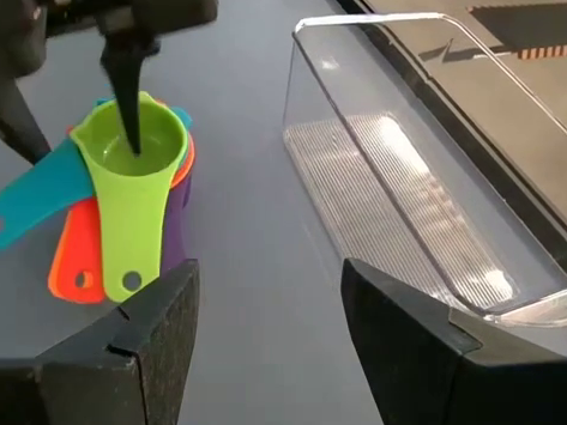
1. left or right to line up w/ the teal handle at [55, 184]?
left
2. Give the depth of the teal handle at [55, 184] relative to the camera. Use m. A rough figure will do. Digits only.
0.23
